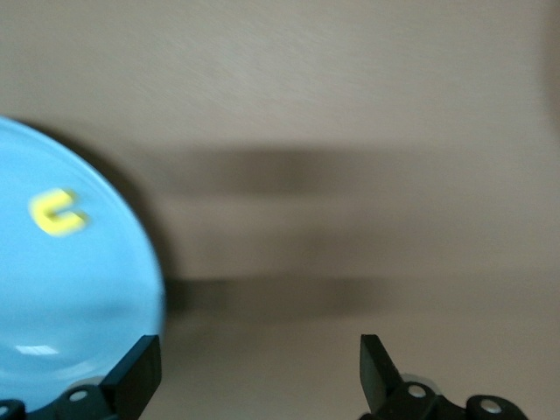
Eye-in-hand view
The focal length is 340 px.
How far off is pixel (170, 235) from whoever took this picture? -> 21.5 centimeters
Pixel (170, 235) from pixel (486, 382), distance? -> 25.8 centimeters
How far into the scene is pixel (122, 239), counting from the camera? -> 20.2 centimeters
